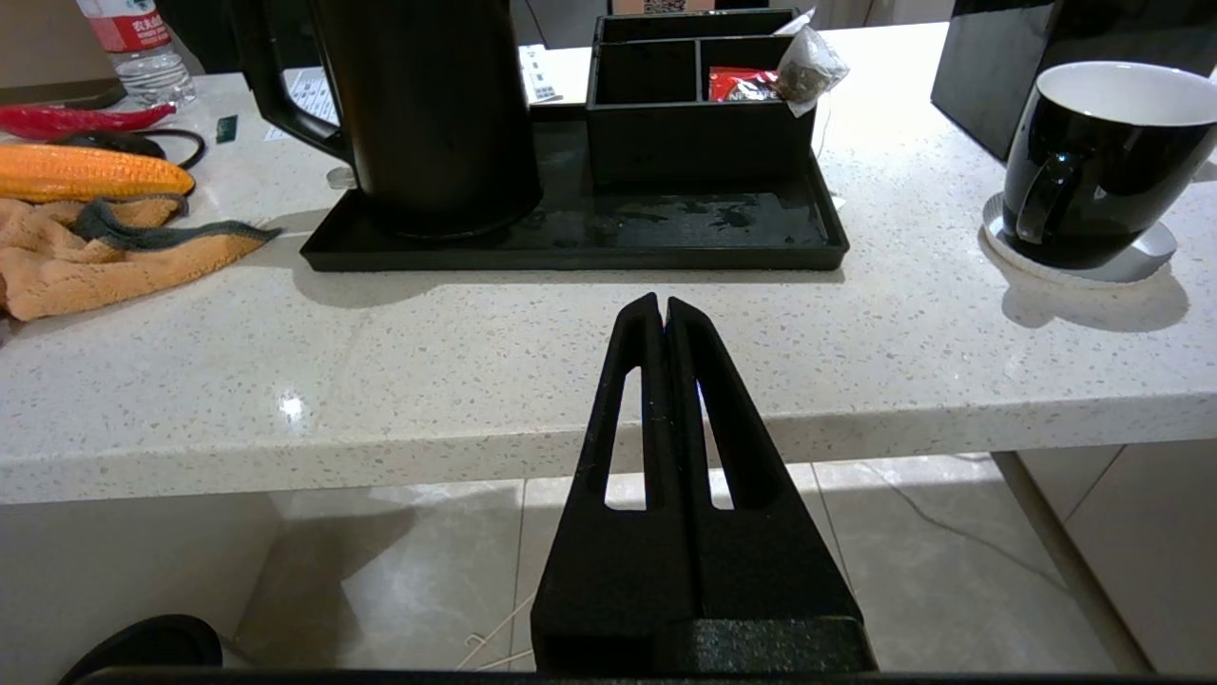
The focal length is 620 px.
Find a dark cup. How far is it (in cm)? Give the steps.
Pixel: (1093, 162)
Opposite edges: (1110, 62), (1110, 237)
Apparent size = 237 − 62 = 175 px
Physical size ≈ 10.8 cm
Depth = focal length × physical size / apparent size = 620 × 10.8 / 175 = 38.3 cm
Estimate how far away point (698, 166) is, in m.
0.53
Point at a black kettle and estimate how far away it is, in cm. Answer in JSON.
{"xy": [428, 106], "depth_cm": 43.8}
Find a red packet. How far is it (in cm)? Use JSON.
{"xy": [746, 84], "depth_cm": 54.8}
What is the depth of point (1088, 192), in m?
0.37
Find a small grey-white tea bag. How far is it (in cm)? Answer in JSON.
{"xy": [808, 65], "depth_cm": 46.6}
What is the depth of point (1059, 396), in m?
0.34
